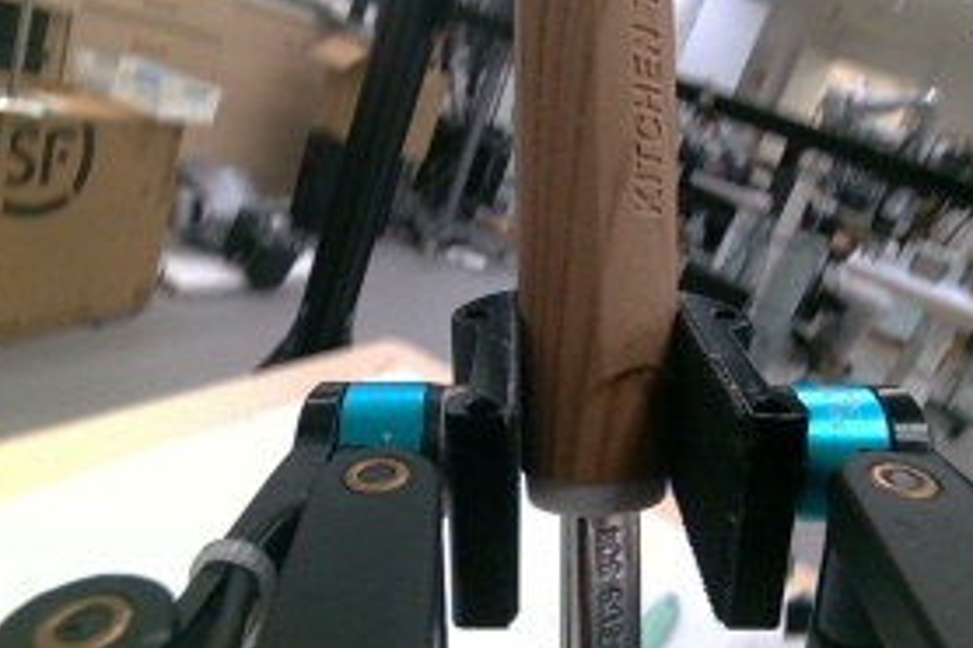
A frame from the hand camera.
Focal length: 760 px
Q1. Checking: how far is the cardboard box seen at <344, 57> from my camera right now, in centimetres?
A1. About 305.1 cm

